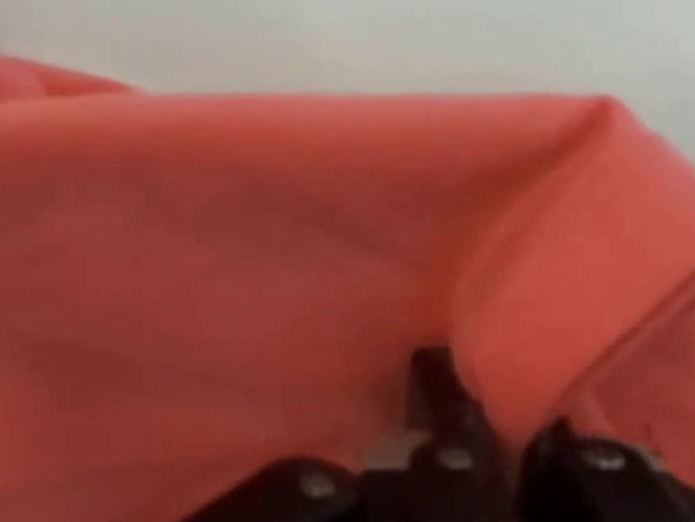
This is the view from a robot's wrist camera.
more distant of the spot at pixel x=65, y=156 / the spot at pixel x=675, y=7 = The spot at pixel x=675, y=7.
point-to-point distance the spot at pixel x=348, y=308–the spot at pixel x=8, y=308 = 5 cm.
depth of the spot at pixel x=348, y=308 = 15 cm.
3D dist the spot at pixel x=648, y=397 to the spot at pixel x=120, y=409 = 9 cm.
the spot at pixel x=127, y=350 z-depth = 15 cm.
